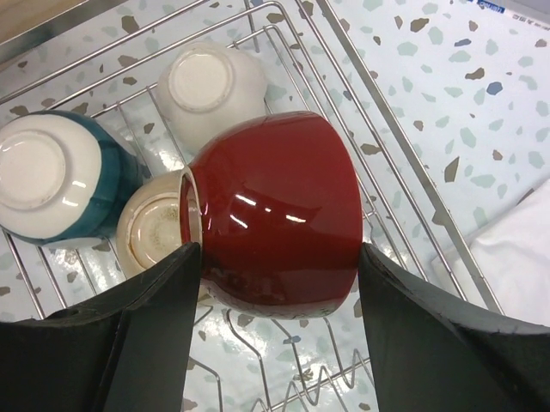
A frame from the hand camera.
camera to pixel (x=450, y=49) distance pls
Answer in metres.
0.324

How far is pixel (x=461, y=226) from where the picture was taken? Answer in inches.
12.3

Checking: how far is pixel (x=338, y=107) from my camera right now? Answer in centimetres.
32.4

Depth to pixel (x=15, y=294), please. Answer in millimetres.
318

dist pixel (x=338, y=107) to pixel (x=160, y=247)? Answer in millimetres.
207

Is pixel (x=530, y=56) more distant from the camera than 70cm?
No

